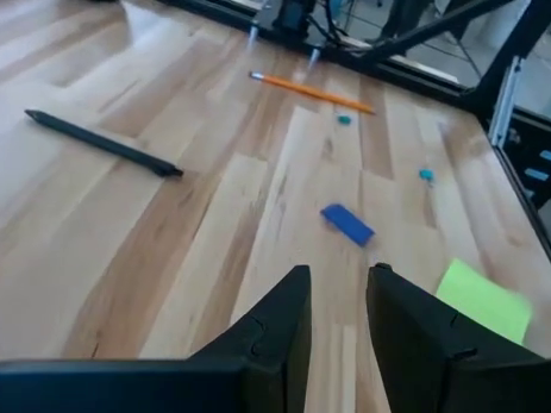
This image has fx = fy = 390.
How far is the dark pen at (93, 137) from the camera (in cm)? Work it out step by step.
Real size ≈ 14.6 cm
Endpoints: (26, 109), (179, 175)
Size in the image = √((179 - 26)² + (175 - 109)²) = 167 px
Distance from the camera = focal length · real size / size in the image = 390 · 14.6 / 167 = 34.1 cm
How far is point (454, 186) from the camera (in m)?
0.481
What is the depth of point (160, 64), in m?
0.474
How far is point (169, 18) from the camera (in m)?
0.590
